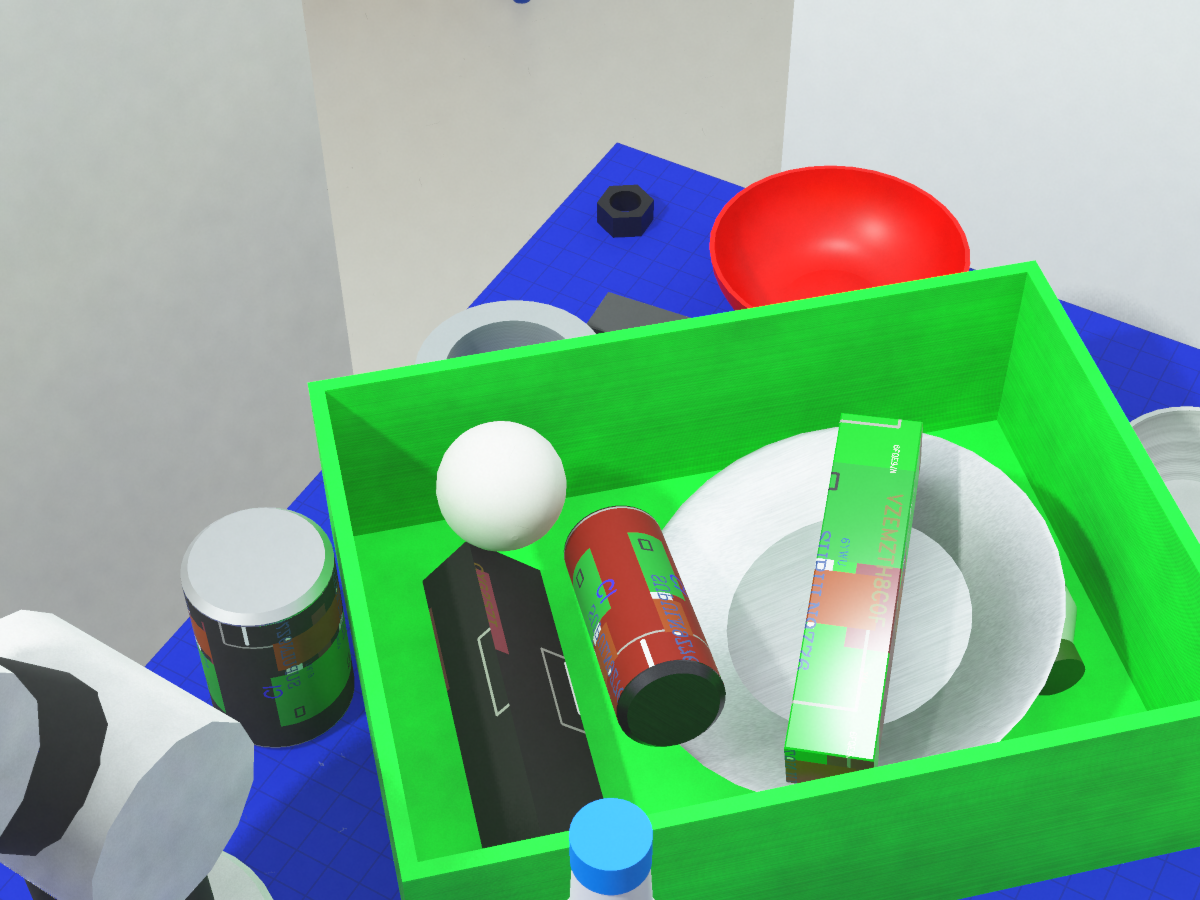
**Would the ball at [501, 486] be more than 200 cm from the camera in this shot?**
no

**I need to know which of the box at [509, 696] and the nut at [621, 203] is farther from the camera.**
nut

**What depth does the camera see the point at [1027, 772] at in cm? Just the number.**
87.2

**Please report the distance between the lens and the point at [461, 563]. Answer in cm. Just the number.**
101.1

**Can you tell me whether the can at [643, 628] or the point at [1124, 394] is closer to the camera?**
can at [643, 628]

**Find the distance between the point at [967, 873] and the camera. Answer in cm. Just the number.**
92.8

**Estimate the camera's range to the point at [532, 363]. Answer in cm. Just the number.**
103.2

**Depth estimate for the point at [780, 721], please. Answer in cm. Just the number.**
99.2

